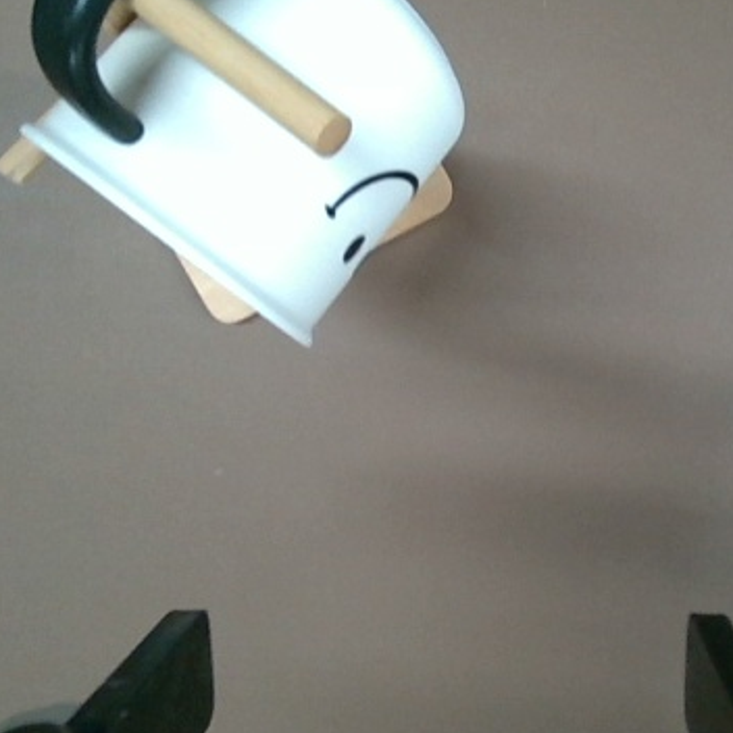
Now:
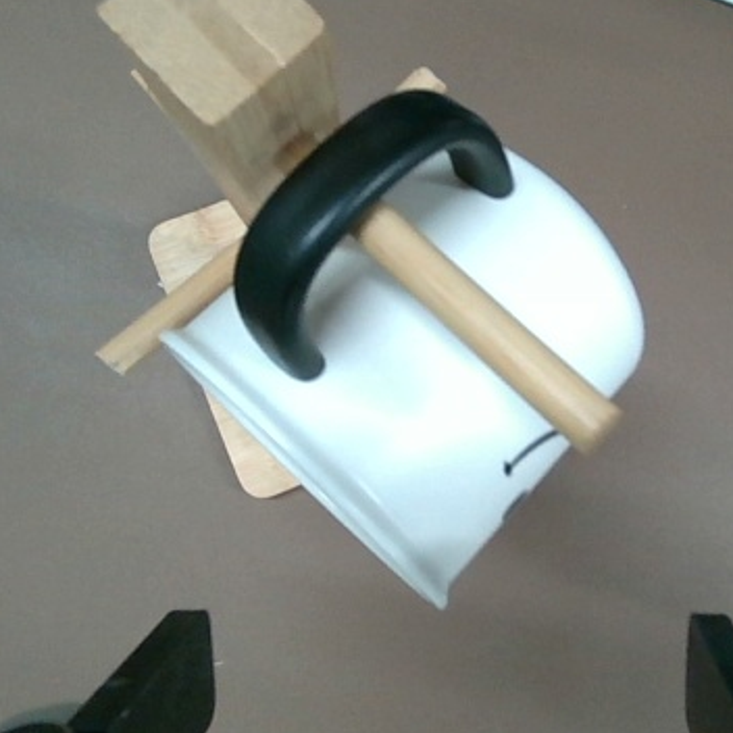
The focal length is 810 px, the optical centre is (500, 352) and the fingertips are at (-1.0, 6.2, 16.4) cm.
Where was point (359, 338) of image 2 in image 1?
[171, 104]
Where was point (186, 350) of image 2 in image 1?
[36, 138]
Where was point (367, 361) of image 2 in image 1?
[179, 121]
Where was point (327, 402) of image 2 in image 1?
[154, 163]
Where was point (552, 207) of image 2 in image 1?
out of view
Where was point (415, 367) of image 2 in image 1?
[218, 122]
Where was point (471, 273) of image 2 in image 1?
[234, 26]
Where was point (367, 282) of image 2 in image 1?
[174, 56]
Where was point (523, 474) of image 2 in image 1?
[347, 216]
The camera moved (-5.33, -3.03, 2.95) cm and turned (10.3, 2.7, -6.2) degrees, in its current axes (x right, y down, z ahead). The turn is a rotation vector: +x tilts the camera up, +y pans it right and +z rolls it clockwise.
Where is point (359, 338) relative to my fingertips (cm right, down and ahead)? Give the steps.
Same point in image 1: (171, 104)
Lens distortion: small
With the camera's turn undone = (171, 104) rotated by (-10.3, -2.7, 6.2) degrees = (161, 218)
Disparity in x = 161 - 359 = -198 px
Pixels from centre = 161 - 500 = -339 px
Depth = (focal length * move right - pixels from centre * move ahead) / disparity = (810 * (-5.33) - (-339) * 2.95) / (-198) = (-4317.3 - (-1000.05)) / (-198) = -3317.25 / (-198) = 16.8 cm
Right of the camera = (x - centre x) * depth / focal length = (359 - 500) * 16.8 / 810 = -2.9 cm
Down from the camera = (y - centre y) * depth / focal length = (338 - 352) * 16.8 / 810 = -0.3 cm
From the fingertips = (right, down, depth) - fingertips = (-2.9, -0.3, 16.8) - (-1.0, 6.2, 16.4) = (-1.9, -6.5, 0.4) cm
If I closed now, would that point be between the fingertips? no
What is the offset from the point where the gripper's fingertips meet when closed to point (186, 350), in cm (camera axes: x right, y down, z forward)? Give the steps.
Same point in image 1: (36, 138)
Lens distortion: small
With the camera's turn undone = (36, 138) rotated by (-10.3, -2.7, 6.2) degrees = (20, 234)
Disparity in x = 20 - 186 = -166 px
Pixels from centre = 20 - 500 = -480 px
Depth = (focal length * move right - pixels from centre * move ahead) / disparity = (810 * (-5.33) - (-480) * 2.95) / (-166) = (-4317.3 - (-1416)) / (-166) = -2901.3 / (-166) = 17.5 cm
Right of the camera = (x - centre x) * depth / focal length = (186 - 500) * 17.5 / 810 = -6.8 cm
Down from the camera = (y - centre y) * depth / focal length = (350 - 352) * 17.5 / 810 = 0.0 cm
From the fingertips = (right, down, depth) - fingertips = (-6.8, 0.0, 17.5) - (-1.0, 6.2, 16.4) = (-5.8, -6.2, 1.1) cm
If I closed now, would that point be between the fingertips? no
